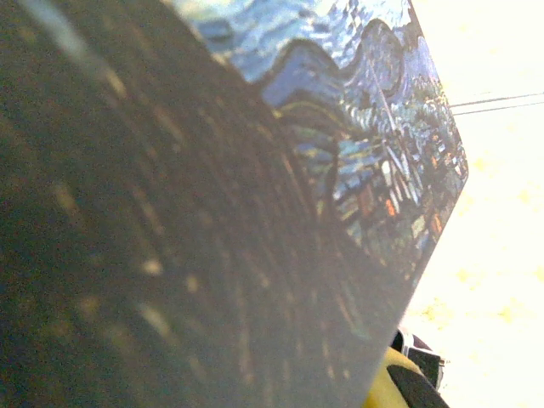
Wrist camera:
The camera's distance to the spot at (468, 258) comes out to sixty-two centimetres.
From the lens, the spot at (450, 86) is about sixty-five centimetres away.
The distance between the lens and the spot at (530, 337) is fifty-six centimetres.
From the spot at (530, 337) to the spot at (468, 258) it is sixteen centimetres.
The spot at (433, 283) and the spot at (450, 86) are thirty-eight centimetres apart.
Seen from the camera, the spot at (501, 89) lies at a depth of sixty-five centimetres.
